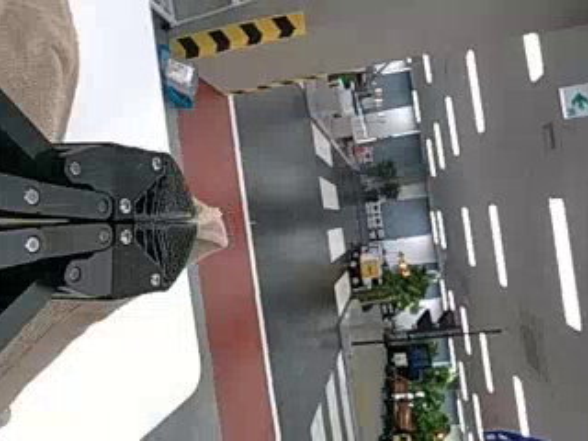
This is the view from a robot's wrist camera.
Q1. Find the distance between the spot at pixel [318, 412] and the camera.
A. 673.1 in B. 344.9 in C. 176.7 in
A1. C

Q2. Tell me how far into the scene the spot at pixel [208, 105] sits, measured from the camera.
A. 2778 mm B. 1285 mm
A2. A

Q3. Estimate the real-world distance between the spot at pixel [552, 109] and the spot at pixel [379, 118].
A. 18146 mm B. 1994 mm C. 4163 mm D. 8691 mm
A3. D

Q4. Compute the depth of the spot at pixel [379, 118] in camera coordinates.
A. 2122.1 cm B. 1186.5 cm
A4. B

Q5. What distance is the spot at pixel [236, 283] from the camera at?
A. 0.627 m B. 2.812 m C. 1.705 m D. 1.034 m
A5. B

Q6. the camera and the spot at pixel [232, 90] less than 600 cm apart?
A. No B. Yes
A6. B

